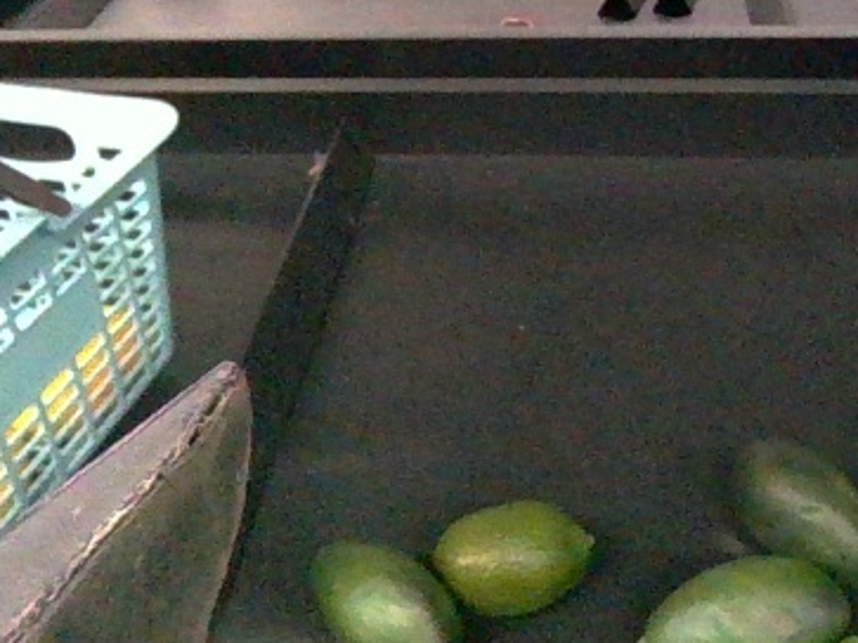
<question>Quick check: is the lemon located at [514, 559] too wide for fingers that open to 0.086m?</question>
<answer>No.</answer>
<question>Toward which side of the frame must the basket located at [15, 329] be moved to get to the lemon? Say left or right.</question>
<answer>Right.</answer>
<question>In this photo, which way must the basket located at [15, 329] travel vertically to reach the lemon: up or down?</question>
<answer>Down.</answer>
